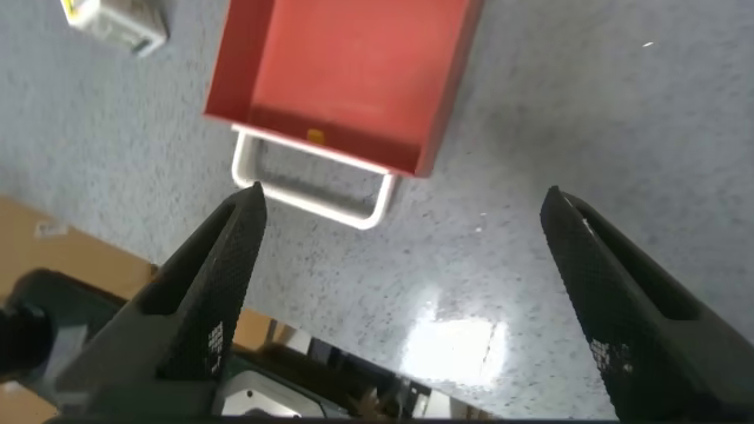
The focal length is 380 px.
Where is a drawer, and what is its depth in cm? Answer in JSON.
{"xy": [348, 71], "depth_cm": 35.2}
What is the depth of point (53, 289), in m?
0.494
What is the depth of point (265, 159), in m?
0.378
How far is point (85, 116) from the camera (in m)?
0.445
